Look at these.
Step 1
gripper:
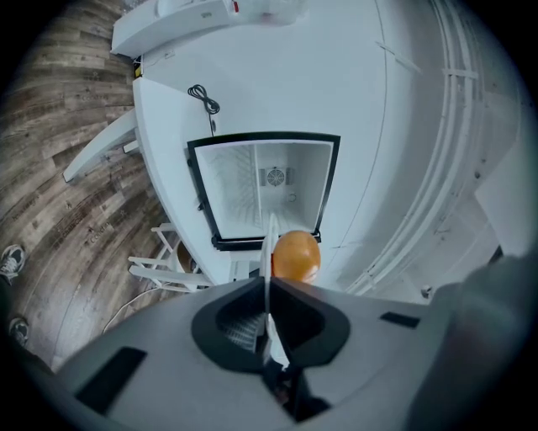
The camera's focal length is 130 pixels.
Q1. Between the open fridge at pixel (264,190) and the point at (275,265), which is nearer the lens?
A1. The point at (275,265).

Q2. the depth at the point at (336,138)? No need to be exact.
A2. 32cm.

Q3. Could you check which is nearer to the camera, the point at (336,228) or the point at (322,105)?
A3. The point at (322,105).

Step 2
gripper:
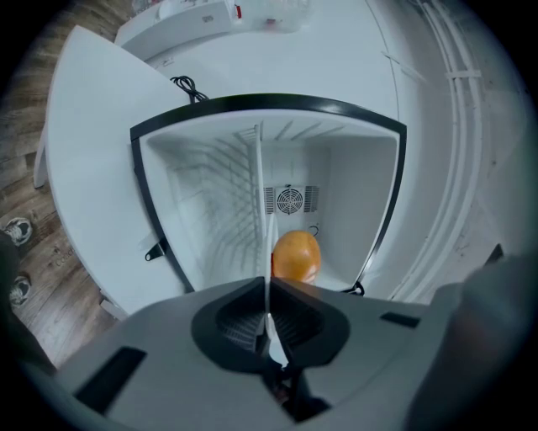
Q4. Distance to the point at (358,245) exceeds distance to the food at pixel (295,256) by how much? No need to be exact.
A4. 11cm.

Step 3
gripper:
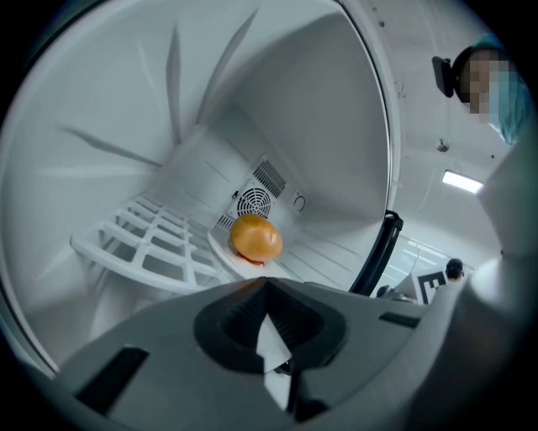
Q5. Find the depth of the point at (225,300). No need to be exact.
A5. 6cm.

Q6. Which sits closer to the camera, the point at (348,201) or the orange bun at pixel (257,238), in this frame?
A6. The orange bun at pixel (257,238).

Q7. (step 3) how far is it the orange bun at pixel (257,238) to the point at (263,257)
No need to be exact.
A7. 3cm.

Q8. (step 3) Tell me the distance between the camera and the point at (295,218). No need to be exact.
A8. 36cm.

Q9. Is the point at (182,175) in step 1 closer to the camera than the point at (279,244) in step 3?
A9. No.

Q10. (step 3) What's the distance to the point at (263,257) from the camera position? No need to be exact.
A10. 16cm.

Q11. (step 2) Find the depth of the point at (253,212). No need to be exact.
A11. 40cm.

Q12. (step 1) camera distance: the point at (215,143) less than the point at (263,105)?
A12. Yes.

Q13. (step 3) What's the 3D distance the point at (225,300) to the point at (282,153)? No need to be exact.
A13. 28cm.

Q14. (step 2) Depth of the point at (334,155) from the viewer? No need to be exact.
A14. 32cm.

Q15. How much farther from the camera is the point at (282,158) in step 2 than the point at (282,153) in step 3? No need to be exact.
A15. 8cm.

